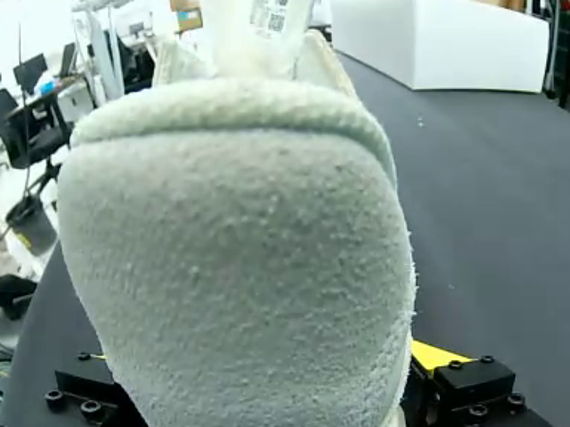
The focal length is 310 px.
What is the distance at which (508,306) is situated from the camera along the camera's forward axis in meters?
0.12

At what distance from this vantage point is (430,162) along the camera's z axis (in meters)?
0.24

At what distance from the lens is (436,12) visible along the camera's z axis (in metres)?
0.32

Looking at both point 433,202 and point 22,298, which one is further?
point 22,298

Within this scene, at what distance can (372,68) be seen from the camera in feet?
1.61

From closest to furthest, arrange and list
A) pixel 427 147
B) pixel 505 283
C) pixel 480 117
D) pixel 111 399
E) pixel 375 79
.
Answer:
1. pixel 111 399
2. pixel 505 283
3. pixel 427 147
4. pixel 480 117
5. pixel 375 79

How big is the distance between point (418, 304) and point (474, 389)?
7.9cm

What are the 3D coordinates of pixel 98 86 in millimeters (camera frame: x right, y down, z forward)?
(-1298, -903, 1785)

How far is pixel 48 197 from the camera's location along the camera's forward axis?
1.80m

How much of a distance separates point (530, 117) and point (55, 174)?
2.54 metres

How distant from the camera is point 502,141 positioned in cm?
26.2

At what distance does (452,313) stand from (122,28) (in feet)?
15.41

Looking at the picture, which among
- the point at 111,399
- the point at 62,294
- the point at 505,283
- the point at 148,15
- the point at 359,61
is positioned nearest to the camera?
the point at 111,399

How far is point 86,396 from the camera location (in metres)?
0.06

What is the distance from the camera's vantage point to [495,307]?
0.13 meters

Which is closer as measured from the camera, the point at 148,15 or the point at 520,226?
the point at 520,226

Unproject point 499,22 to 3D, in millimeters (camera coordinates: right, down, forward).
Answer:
(320, -294, 324)

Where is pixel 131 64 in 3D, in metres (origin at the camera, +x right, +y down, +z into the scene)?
(-2.051, -2.018, 3.501)

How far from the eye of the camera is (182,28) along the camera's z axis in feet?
11.16

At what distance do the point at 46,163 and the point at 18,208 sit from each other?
64.4 cm

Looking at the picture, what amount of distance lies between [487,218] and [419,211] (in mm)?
49

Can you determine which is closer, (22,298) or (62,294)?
(62,294)

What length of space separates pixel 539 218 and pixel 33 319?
35.7 centimetres
